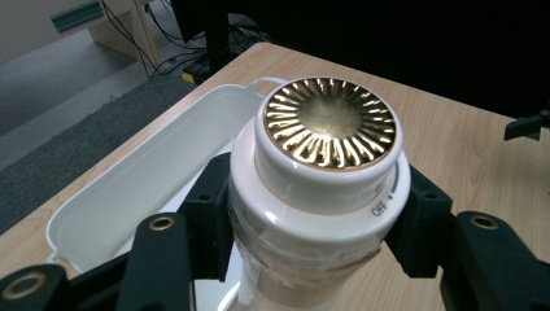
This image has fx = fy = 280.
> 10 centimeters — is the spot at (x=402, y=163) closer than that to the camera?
Yes.
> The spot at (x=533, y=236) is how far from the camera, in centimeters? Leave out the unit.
33.3
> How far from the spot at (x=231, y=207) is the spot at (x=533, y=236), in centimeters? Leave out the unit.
41.6
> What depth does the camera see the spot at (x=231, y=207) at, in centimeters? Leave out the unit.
8.0
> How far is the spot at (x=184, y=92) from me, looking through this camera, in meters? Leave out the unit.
1.509
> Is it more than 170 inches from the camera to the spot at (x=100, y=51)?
No.
